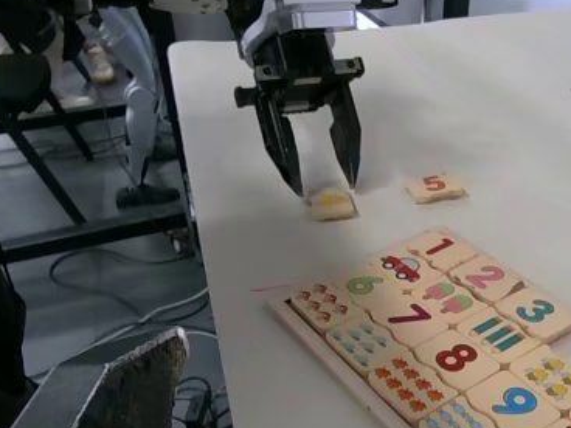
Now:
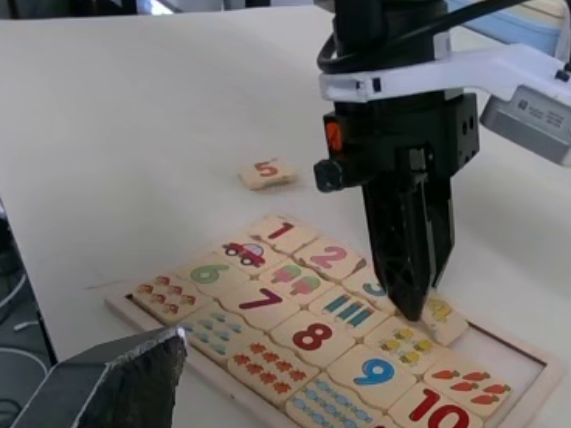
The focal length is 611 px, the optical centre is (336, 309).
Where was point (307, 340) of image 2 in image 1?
[451, 360]
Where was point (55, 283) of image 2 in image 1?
[226, 284]
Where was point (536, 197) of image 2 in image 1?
out of view
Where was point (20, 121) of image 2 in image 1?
[219, 134]
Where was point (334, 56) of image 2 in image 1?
moved
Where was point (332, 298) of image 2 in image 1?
[483, 320]
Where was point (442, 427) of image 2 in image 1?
out of view
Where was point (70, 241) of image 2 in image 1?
[245, 246]
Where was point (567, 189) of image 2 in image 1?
out of view
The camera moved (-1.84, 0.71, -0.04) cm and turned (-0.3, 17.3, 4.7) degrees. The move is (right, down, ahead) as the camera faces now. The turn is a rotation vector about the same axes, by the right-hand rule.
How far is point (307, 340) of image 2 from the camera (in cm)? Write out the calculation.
Match in image 1: (451, 360)
Lens distortion: small
Without the rotation = (451, 360) rotated by (0.3, -17.3, -4.7) degrees = (269, 354)
Shift in x = 269 − 307 = -38 px
Pixels from centre = 269 − 336 = -67 px
Depth = (focal length × move right − pixels from centre × move ahead) ÷ shift = (611 × (-1.84) − (-67) × (-0.04)) ÷ (-38) = (-1124.24 − 2.68) ÷ (-38) = -1126.92 ÷ (-38) = 29.7 cm
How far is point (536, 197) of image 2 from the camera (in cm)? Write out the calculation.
Match in image 1: out of view, so can't triangulate
Depth ≈ 43.7 cm
